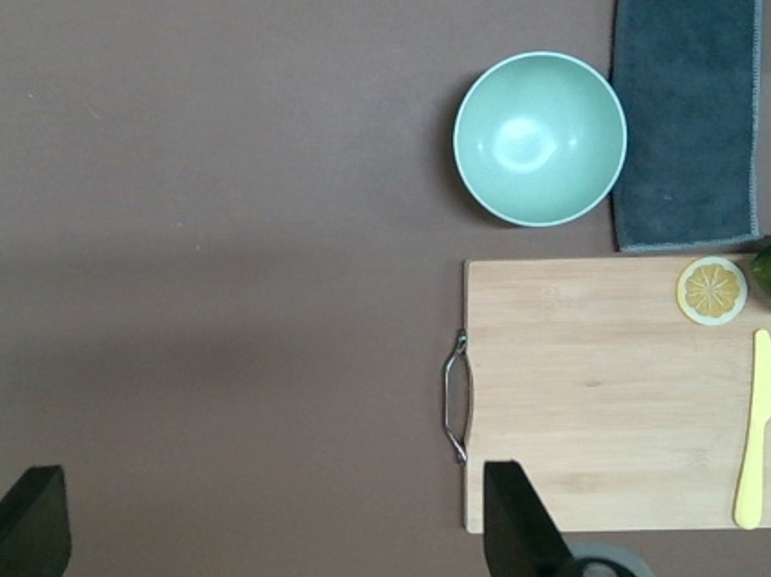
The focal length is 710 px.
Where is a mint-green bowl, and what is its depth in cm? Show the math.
Location: (541, 132)
Edge pixels: (539, 52), (539, 225)
Apparent span = 225 − 52 = 173 px
Real span ≈ 13.5 cm
Depth = focal length × real span / apparent span = 710 × 13.5 / 173 = 55.4 cm
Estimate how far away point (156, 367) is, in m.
0.60
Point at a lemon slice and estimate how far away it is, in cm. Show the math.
Location: (711, 285)
Edge pixels: (676, 290), (746, 290)
Apparent span = 746 − 676 = 70 px
Real span ≈ 5.8 cm
Depth = focal length × real span / apparent span = 710 × 5.8 / 70 = 58.8 cm
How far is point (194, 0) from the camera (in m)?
0.58
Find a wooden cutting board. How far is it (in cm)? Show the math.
Location: (618, 400)
Edge pixels: (656, 258), (660, 529)
Apparent span = √((660 − 656)² + (529 − 258)²) = 271 px
Real span ≈ 23.4 cm
Depth = focal length × real span / apparent span = 710 × 23.4 / 271 = 61.3 cm
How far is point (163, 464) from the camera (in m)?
0.61
